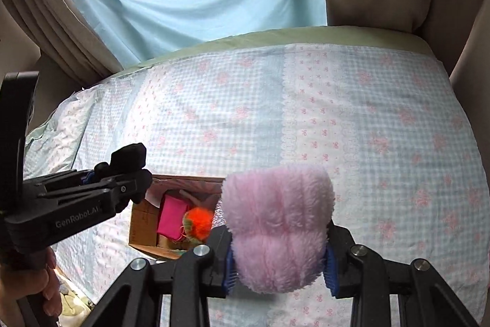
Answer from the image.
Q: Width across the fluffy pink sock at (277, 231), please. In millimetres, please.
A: It measures about 43 millimetres.
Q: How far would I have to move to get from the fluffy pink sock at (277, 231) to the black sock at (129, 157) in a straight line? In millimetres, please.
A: I'd say 154 millimetres.
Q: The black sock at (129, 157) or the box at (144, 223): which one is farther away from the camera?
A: The box is further away.
